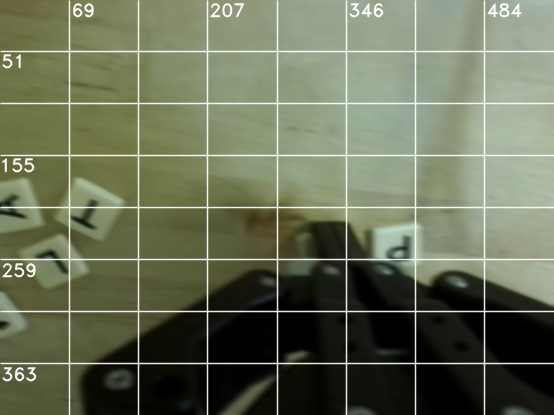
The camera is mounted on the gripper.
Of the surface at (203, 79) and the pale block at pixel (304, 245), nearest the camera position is the surface at (203, 79).
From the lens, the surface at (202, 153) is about 6.2 inches away.
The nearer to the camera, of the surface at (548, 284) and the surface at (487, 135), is the surface at (487, 135).
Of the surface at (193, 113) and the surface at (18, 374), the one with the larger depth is the surface at (18, 374).
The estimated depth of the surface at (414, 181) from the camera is 6.7 inches.
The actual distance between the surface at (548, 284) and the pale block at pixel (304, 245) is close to 4.3 inches.
